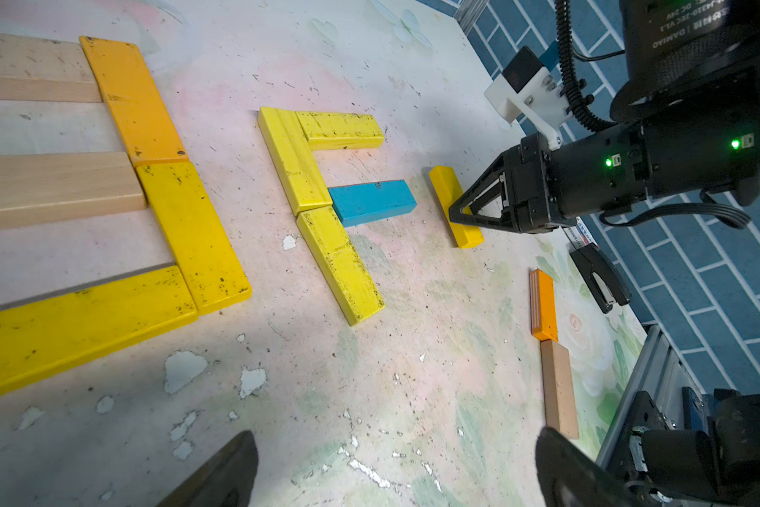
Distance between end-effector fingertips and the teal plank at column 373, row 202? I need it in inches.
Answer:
~7.7 in
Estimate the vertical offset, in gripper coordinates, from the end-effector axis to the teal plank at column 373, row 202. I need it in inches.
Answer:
up by 0.9 in
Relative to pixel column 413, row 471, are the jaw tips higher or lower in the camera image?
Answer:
higher
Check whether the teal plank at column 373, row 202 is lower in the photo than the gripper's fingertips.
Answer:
no
